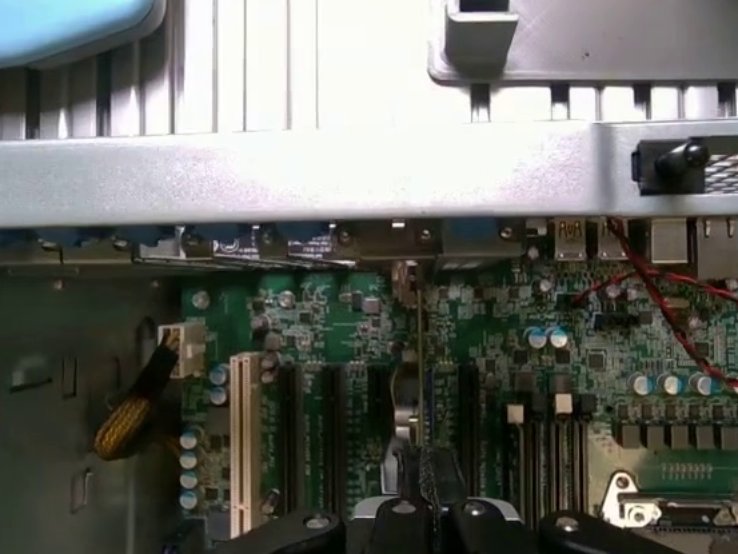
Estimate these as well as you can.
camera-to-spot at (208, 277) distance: 25.5 cm.
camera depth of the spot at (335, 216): 9.5 cm.
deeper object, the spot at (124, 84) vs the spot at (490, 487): The spot at (124, 84).
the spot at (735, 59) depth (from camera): 24.1 cm.
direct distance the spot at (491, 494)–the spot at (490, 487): 0.3 cm.
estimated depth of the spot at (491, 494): 23.8 cm.
